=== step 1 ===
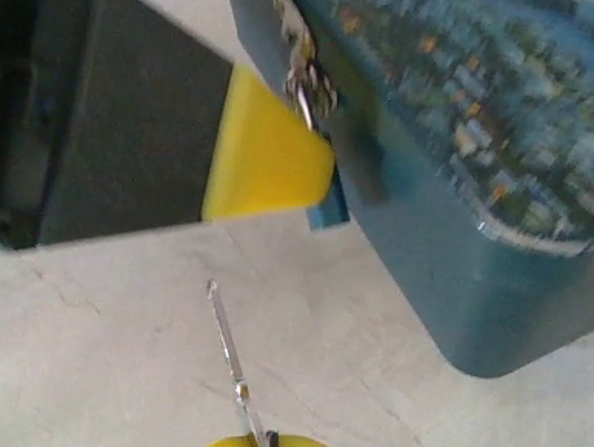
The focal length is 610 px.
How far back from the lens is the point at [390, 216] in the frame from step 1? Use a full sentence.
Measured from the camera, the point at [390, 216] in the frame from step 1 is 164 mm away.
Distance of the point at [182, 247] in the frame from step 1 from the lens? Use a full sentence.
The distance between the lens and the point at [182, 247] in the frame from step 1 is 275 mm.
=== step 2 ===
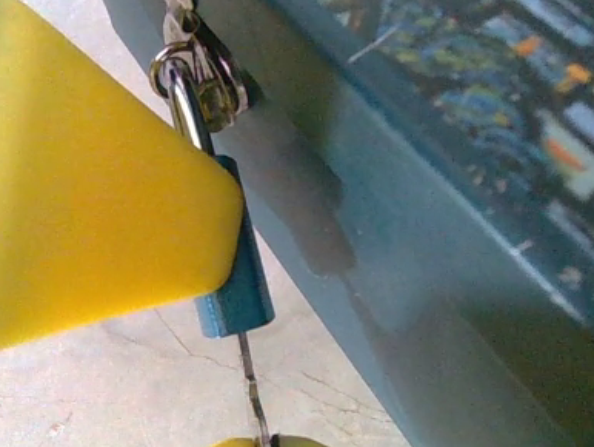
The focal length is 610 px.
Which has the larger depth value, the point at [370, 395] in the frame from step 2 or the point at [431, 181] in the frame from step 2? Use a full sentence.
Seen from the camera, of the point at [370, 395] in the frame from step 2 and the point at [431, 181] in the frame from step 2 the further one is the point at [370, 395] in the frame from step 2.
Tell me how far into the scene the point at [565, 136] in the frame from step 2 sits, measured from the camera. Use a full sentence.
The distance between the lens and the point at [565, 136] in the frame from step 2 is 43 mm.
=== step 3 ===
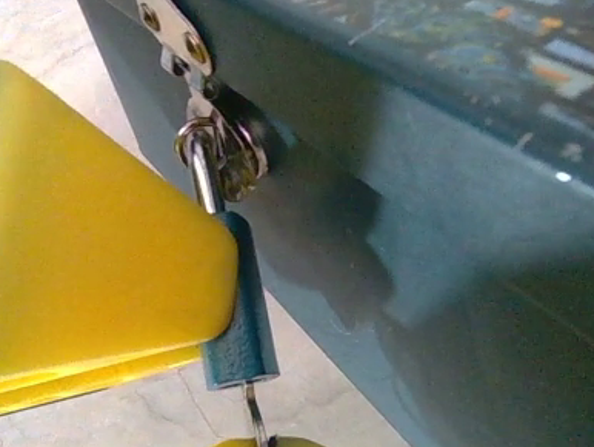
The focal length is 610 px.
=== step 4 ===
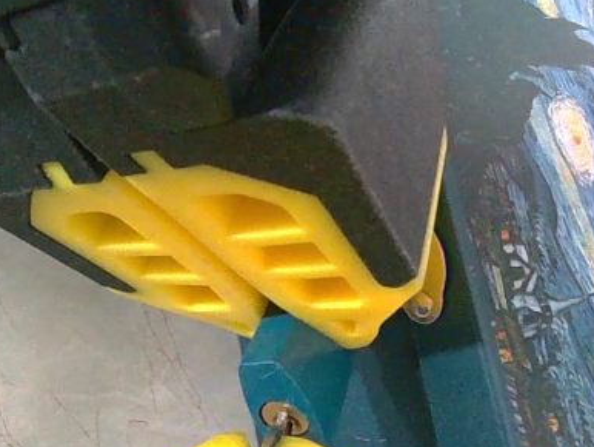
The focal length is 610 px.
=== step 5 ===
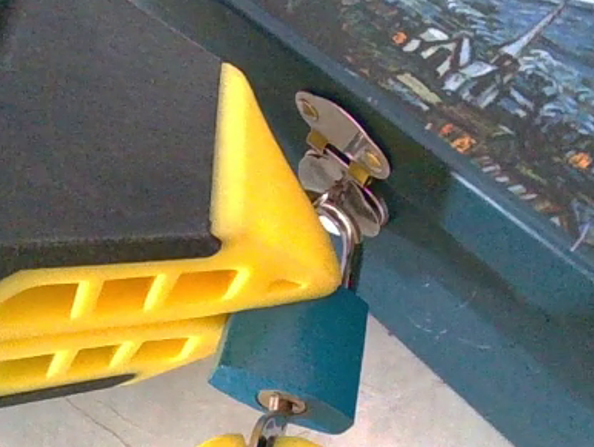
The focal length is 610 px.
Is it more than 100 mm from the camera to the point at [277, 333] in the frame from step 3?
yes
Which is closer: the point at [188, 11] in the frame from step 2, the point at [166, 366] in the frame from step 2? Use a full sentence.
Checking the point at [188, 11] in the frame from step 2 against the point at [166, 366] in the frame from step 2, the one with less depth is the point at [188, 11] in the frame from step 2.
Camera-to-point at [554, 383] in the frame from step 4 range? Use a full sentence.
The camera sees the point at [554, 383] in the frame from step 4 at a depth of 117 mm.
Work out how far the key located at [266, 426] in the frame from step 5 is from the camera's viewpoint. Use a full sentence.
Measured from the camera, the key located at [266, 426] in the frame from step 5 is 93 mm away.
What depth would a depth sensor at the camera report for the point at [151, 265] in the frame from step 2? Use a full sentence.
The point at [151, 265] in the frame from step 2 is at a depth of 66 mm.
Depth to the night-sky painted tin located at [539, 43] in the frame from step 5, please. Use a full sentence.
The night-sky painted tin located at [539, 43] in the frame from step 5 appears at a camera distance of 108 mm.
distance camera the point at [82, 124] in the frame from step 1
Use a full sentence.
From the lens, the point at [82, 124] in the frame from step 1 is about 124 mm away.
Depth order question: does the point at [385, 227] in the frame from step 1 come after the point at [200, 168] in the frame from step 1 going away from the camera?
yes
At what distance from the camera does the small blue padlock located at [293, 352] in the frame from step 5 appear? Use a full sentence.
The small blue padlock located at [293, 352] in the frame from step 5 is at a depth of 94 mm.
